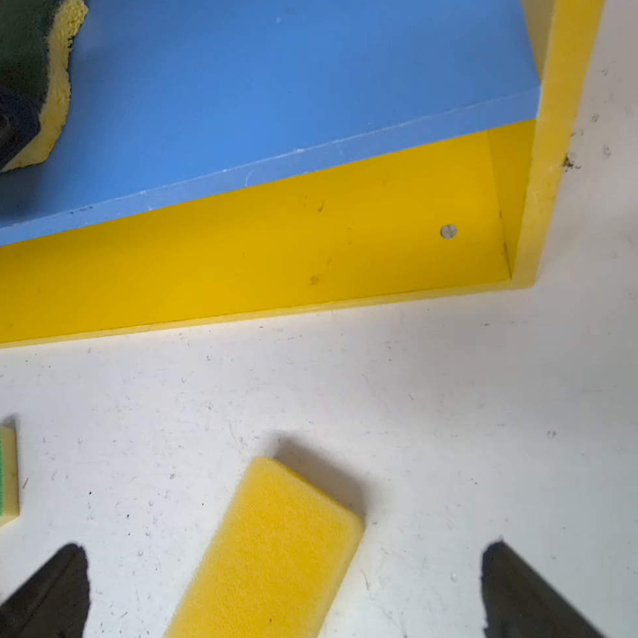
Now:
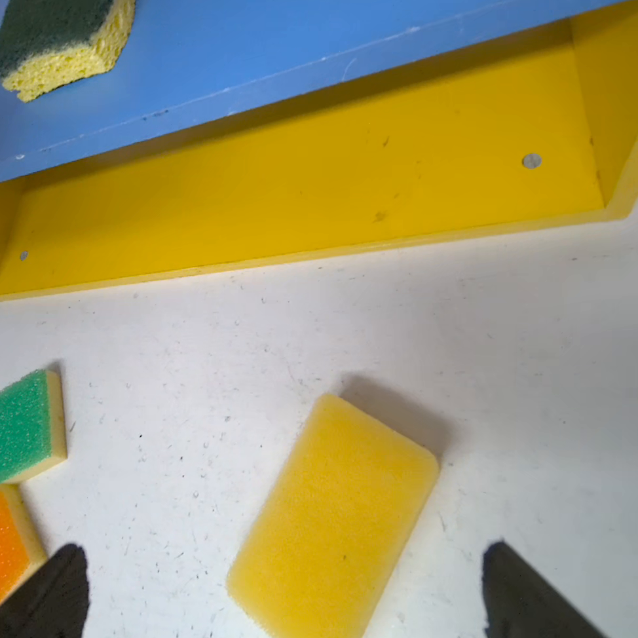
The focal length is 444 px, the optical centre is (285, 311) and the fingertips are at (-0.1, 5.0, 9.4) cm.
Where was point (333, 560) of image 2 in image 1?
[260, 623]
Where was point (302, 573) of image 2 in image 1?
[232, 636]
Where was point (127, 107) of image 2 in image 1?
[58, 199]
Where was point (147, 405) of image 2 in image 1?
[97, 462]
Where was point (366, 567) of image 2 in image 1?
[290, 630]
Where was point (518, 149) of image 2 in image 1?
[437, 219]
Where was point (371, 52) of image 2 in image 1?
[265, 167]
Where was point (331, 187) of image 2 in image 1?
[271, 251]
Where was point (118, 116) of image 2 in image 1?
[50, 208]
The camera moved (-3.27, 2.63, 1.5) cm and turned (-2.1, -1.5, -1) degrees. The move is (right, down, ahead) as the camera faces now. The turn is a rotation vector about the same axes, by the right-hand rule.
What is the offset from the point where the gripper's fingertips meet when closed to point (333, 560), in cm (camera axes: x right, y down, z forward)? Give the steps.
Match in image 1: (260, 623)
Lens distortion: small
Corrected for the turn = (260, 623) rotated by (2.1, 1.5, 1) degrees = (267, 599)
Shift in x = 267 - 333 = -66 px
Pixels from centre = 267 - 285 = -18 px
Depth = (focal length · move right - pixels from centre · move ahead) / shift = (444 · (-3.27) - (-18) · 1.5) / (-66) = (-1451.88 - (-27)) / (-66) = -1424.88 / (-66) = 21.6 cm
Right of the camera ≈ 2.3 cm
Down from the camera ≈ 11.4 cm
Offset = (right, down, depth) - fingertips = (2.3, 11.4, 21.6) - (-0.1, 5.0, 9.4) = (2.4, 6.4, 12.2) cm
Between the fingers? no
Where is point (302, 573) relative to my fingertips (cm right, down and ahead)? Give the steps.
Match in image 1: (232, 636)
Lens distortion: small
Corrected for the turn = (232, 636) rotated by (2.1, 1.5, 1) degrees = (240, 610)
Shift in x = 240 - 302 = -62 px
Pixels from centre = 240 - 285 = -45 px
Depth = (focal length · move right - pixels from centre · move ahead) / shift = (444 · (-3.27) - (-45) · 1.5) / (-62) = (-1451.88 - (-67.5)) / (-62) = -1384.38 / (-62) = 22.3 cm
Right of the camera ≈ 0.9 cm
Down from the camera ≈ 12.4 cm
Offset = (right, down, depth) - fingertips = (0.9, 12.4, 22.3) - (-0.1, 5.0, 9.4) = (1.0, 7.4, 12.9) cm
Between the fingers? no
